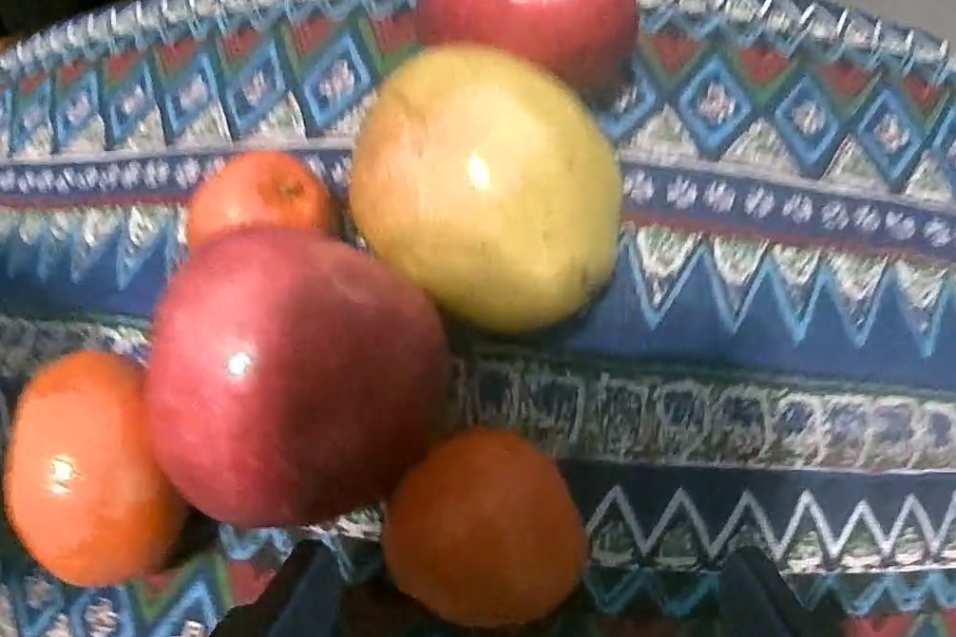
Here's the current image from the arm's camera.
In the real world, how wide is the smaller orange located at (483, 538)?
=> Around 43 millimetres.
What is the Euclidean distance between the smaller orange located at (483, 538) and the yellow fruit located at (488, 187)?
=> Around 75 millimetres.
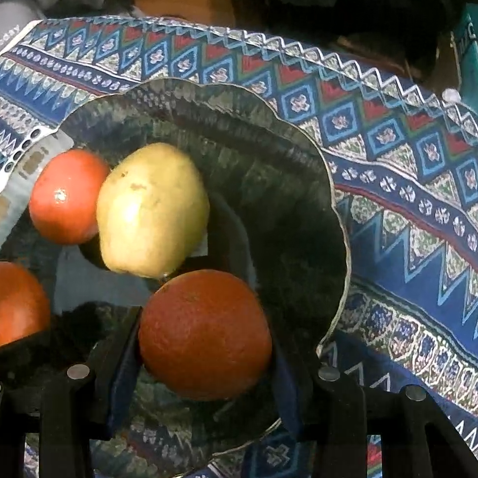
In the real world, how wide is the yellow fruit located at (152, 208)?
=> Around 61 millimetres.
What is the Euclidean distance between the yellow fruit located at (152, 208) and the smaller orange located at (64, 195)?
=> Around 68 millimetres.
